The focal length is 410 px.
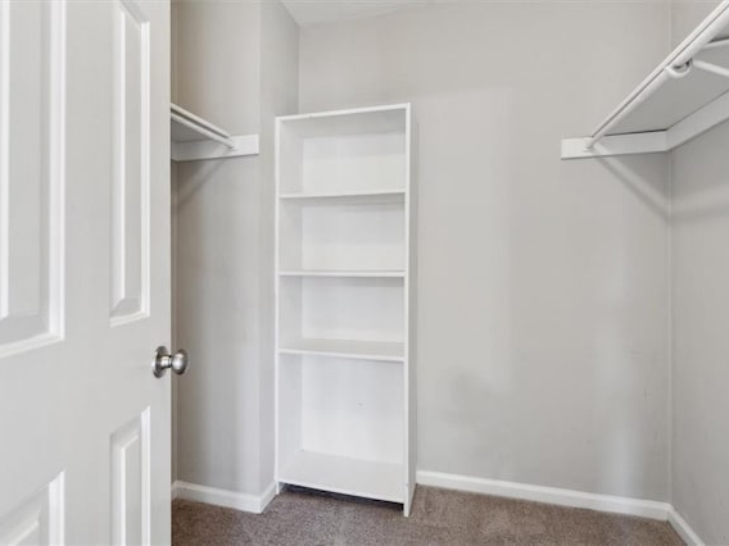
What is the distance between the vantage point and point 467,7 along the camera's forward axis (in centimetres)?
202

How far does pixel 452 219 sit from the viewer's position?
2034mm

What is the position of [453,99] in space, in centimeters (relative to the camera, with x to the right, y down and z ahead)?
(44, -86, 203)

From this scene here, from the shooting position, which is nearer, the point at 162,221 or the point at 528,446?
the point at 162,221

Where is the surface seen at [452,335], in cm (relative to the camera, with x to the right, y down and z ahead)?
(44, 31, 205)

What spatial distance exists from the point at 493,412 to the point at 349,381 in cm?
73

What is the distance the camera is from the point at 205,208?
1.91m

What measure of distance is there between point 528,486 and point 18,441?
205cm

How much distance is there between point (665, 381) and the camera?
1829mm

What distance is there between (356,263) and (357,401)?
734mm

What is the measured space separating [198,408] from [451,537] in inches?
49.8

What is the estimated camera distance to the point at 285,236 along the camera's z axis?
2.05 metres

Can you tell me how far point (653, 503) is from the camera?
183cm

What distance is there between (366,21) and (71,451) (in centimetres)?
225

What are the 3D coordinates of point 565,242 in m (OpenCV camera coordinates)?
(0.93, -0.14, 1.91)

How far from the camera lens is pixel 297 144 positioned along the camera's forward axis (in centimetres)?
214

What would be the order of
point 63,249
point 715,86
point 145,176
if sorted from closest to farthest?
1. point 63,249
2. point 145,176
3. point 715,86

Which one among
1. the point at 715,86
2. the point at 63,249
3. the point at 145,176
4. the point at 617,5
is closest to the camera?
the point at 63,249

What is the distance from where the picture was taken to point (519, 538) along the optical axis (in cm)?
169

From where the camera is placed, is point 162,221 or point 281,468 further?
point 281,468

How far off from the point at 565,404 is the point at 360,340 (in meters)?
1.02

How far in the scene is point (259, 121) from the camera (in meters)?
1.85

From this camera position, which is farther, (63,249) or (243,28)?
(243,28)
